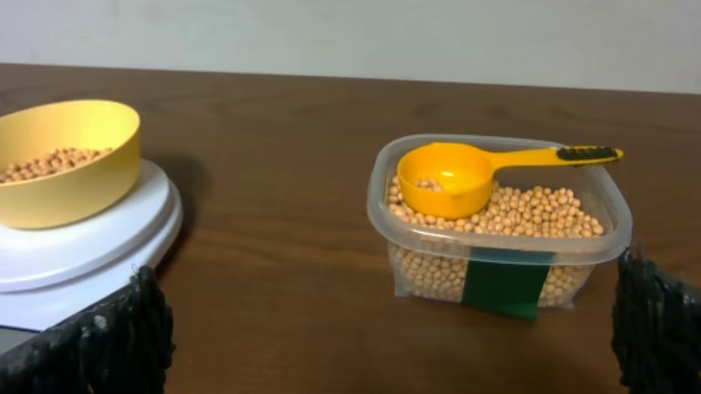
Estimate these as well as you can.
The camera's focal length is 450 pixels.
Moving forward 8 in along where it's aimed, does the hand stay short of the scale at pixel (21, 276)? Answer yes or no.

no

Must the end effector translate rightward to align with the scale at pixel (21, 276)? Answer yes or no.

no

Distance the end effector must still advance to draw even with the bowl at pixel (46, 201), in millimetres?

roughly 164 mm

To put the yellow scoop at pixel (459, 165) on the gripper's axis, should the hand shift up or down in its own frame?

down

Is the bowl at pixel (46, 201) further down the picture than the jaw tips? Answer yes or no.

no

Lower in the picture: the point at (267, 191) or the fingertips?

the fingertips

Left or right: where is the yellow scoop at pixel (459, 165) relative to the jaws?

right

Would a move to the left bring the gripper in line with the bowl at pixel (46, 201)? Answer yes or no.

yes

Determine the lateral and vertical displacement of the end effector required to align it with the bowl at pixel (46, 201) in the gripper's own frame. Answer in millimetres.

207 mm to the left / 72 mm down

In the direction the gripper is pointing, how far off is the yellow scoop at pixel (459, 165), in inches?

roughly 8.6 in

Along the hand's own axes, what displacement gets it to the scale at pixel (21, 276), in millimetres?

214 mm to the left / 107 mm down / 136 mm forward

